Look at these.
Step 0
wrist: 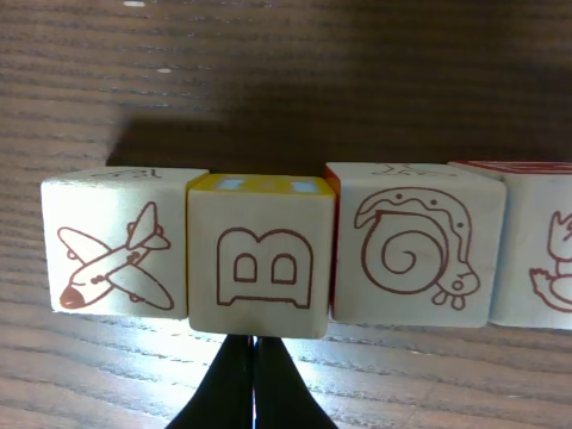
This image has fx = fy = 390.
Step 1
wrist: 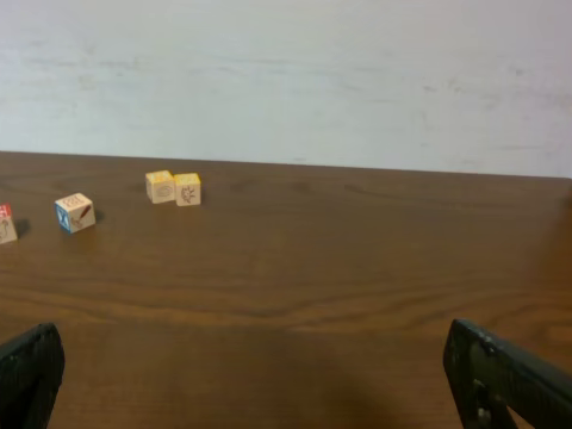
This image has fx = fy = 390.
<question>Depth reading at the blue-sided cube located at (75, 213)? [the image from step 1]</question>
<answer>Maybe 41.2 centimetres.</answer>
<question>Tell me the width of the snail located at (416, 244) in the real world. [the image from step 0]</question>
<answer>I'd estimate 2.0 centimetres.</answer>
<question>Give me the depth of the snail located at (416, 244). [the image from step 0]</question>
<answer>7.3 centimetres.</answer>
